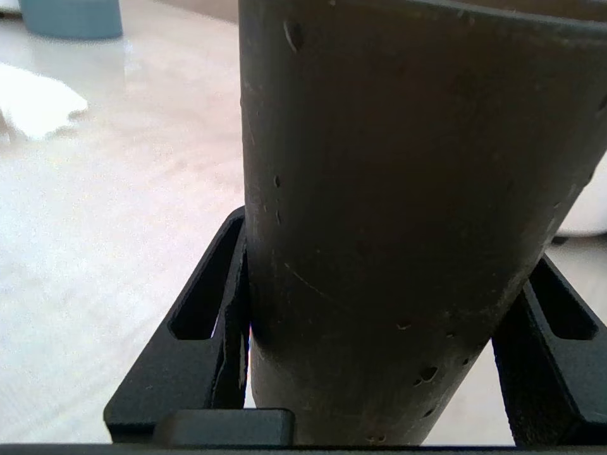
From where this photo was taken, how far away is the cup near (426,177)? Roughly is fine. 2 in
Would you say pixel (42,62) or pixel (69,134) is farther from the camera? Pixel (42,62)
Could you check which is nearer to the camera, pixel (227,188) or pixel (41,206)? Pixel (41,206)
Pixel (147,241) vs pixel (591,336), which is nearer the lens? Pixel (591,336)
Please tell me the depth of pixel (533,302) as seen from the camera. Roughly is fine. 3 in
Distance from pixel (591,336) to the cup near (426,177)? Roughly is fine. 2 in
how far is it pixel (147,241) to pixel (41,206)
Roughly is fine. 3 in
How far apart are pixel (533,302) and pixel (69,134) in real space, point to point? Roughly is fine. 14 in
